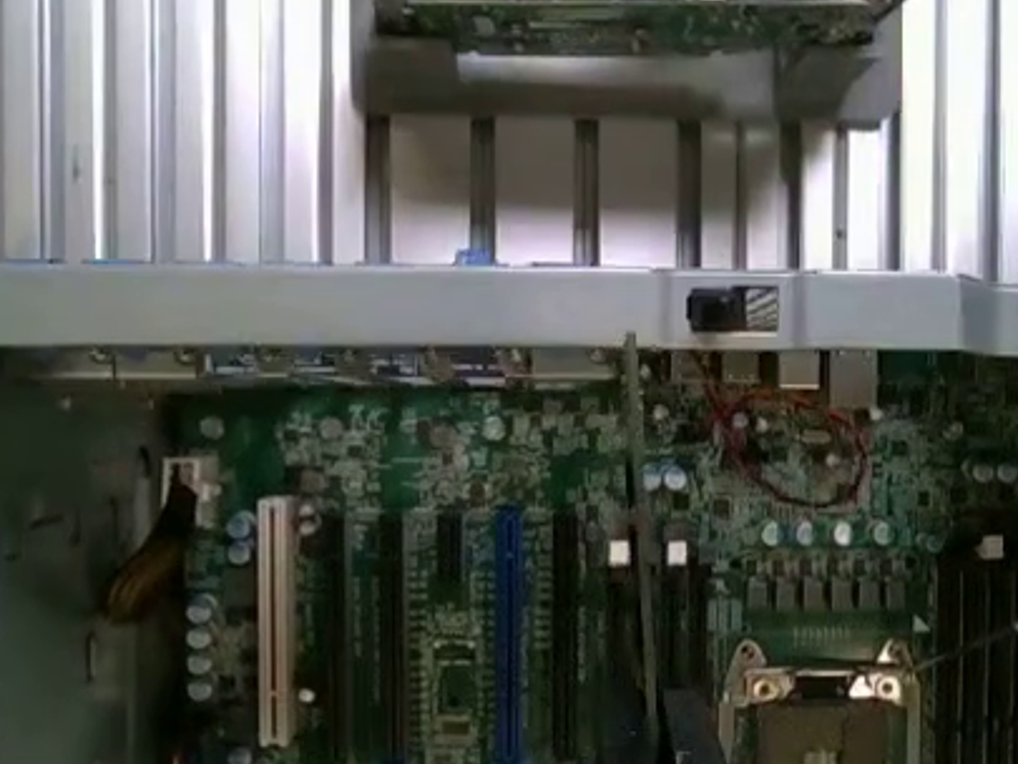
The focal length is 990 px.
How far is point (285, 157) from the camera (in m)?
0.373
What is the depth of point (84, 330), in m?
0.202
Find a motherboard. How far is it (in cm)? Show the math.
Pixel: (410, 559)
Opposite edges: (184, 620), (940, 577)
Span in the image = √((940 - 184)² + (620 - 577)²) = 757 px
Physical span ≈ 27.6 cm
Depth = focal length × physical span / span in the image = 990 × 27.6 / 757 = 36.1 cm
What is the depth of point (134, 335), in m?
0.203
